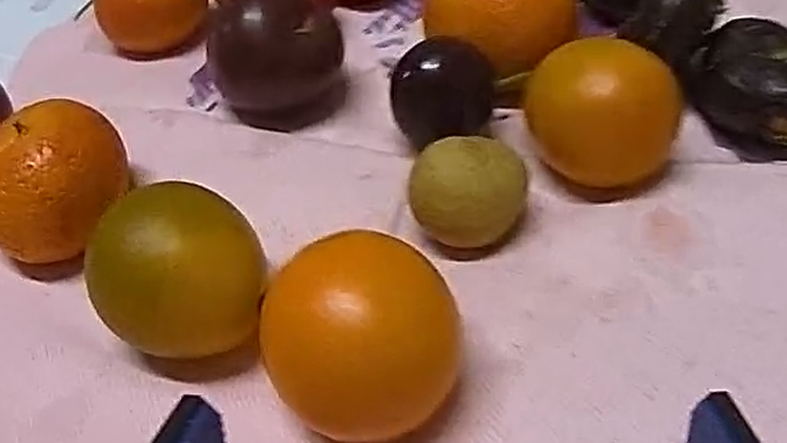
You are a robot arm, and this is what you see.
Counting the greenish citrus seen at [173, 268] and the orange seen at [358, 337], how many lie further right in the image than the orange seen at [358, 337]: one or none?
A) none B) one
A

If the orange seen at [358, 337] were pushed straight toward the greenish citrus seen at [173, 268], which way would it move from the camera's view, right or left?
A) left B) right
A

